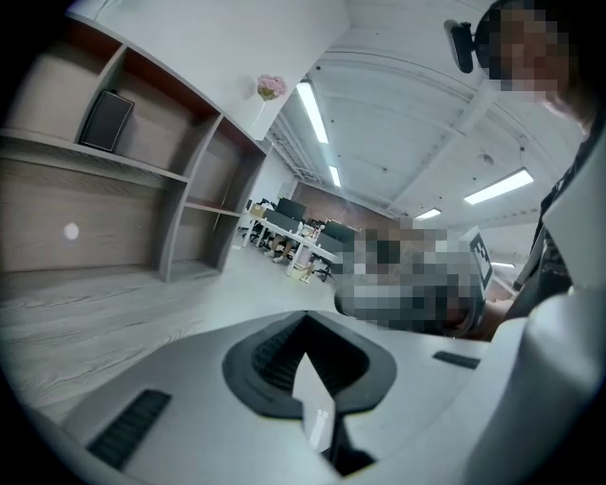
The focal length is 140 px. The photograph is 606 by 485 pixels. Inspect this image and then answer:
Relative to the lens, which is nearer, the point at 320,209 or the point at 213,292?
the point at 213,292

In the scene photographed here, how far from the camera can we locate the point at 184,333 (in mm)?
235

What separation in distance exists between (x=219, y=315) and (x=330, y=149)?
3.29 meters

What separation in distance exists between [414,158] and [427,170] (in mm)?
282

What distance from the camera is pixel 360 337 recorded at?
6.6cm

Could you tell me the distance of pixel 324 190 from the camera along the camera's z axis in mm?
4435

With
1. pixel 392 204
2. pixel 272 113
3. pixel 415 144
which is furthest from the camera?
pixel 392 204

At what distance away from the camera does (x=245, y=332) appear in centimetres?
7.1

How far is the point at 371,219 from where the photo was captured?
4144 mm

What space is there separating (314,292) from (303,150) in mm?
3156

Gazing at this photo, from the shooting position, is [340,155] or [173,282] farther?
[340,155]

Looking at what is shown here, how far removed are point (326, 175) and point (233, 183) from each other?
13.034ft

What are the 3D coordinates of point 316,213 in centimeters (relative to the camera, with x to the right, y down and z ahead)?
(42.5, -93.1, 451.6)

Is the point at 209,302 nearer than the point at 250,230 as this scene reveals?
Yes

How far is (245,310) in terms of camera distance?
0.41 metres

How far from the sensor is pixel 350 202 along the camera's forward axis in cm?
426.9

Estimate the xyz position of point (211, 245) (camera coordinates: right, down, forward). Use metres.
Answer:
(-0.384, 0.013, 0.544)

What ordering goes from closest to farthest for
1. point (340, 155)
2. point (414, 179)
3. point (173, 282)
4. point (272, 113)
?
point (173, 282), point (272, 113), point (414, 179), point (340, 155)

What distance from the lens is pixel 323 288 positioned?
8.266ft

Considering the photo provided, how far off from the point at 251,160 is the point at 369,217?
14.161ft

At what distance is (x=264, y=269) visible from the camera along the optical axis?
220.4cm

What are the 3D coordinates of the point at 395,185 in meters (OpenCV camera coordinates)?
(2.130, -1.326, 2.865)

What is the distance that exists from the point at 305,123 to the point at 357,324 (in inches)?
117.91
